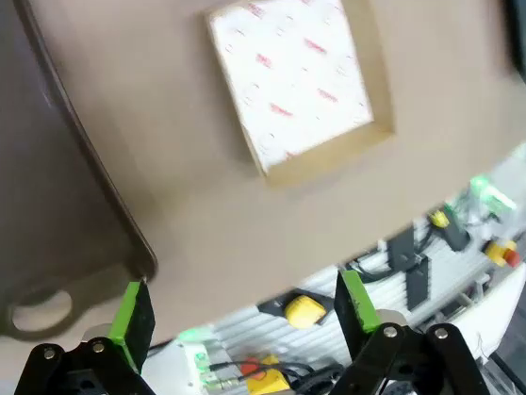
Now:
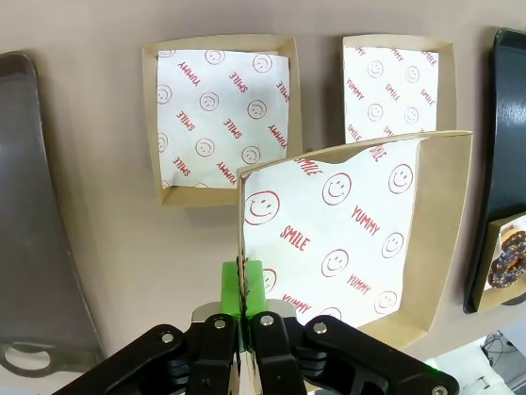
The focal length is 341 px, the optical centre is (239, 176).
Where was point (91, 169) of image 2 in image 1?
out of view
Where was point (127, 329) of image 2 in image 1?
[165, 197]
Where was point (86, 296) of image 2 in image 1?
[94, 164]
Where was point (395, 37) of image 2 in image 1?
out of view
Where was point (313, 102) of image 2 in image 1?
out of view
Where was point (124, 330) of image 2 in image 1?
[161, 200]
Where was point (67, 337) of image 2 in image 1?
[83, 248]
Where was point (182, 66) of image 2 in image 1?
out of view
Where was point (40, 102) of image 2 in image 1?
out of view
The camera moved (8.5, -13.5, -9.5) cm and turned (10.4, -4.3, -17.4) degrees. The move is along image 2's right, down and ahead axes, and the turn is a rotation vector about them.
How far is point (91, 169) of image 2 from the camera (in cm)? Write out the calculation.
In image 1: out of view, so can't triangulate
Depth ~ 31.7 cm
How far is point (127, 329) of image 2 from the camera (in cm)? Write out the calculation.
In image 1: (165, 197)
Lens distortion: too large to triangulate
Depth ~ 37.3 cm
